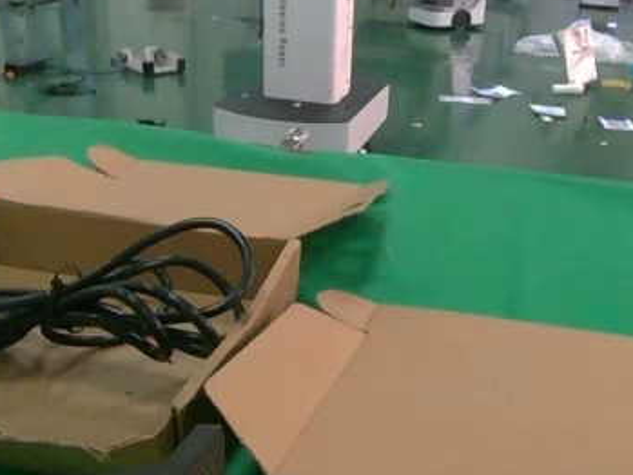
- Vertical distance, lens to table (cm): 28.5
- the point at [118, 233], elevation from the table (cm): 3.8
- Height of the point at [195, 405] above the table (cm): 4.8
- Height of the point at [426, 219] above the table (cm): 0.0
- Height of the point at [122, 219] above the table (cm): 4.9
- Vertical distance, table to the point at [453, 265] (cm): 0.0
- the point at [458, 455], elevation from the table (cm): 4.0
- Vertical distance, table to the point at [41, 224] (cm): 3.7
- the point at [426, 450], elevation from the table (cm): 4.1
